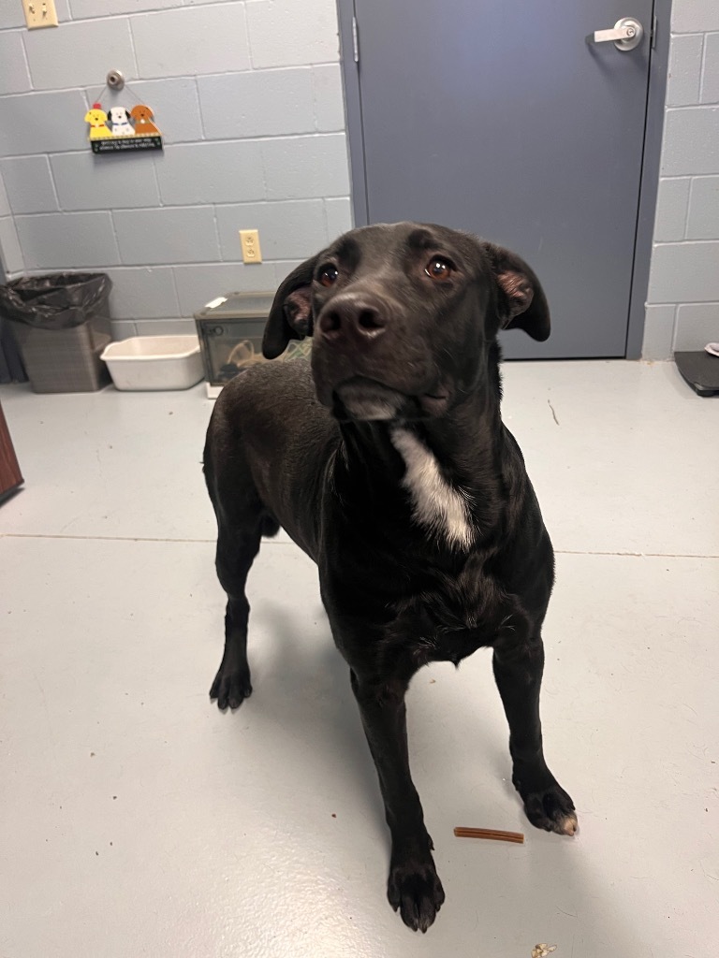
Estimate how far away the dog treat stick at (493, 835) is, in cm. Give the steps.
Endpoints: (453, 831), (524, 838)
Actual span ≈ 11.6 cm
Span in pixels = √((524 − 453)² + (838 − 831)²) = 71 px
Focal length ≈ 690 px
Distance = focal length × actual span ÷ span in pixels = 690 × 11.6 ÷ 71 = 112.7 cm
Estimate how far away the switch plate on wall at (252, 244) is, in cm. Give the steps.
Endpoints: (248, 229), (253, 264)
Actual span ≈ 17.5 cm
Span in pixels = √((253 − 248)² + (264 − 229)²) = 35 px
Distance = focal length × actual span ÷ span in pixels = 690 × 17.5 ÷ 35 = 345.0 cm
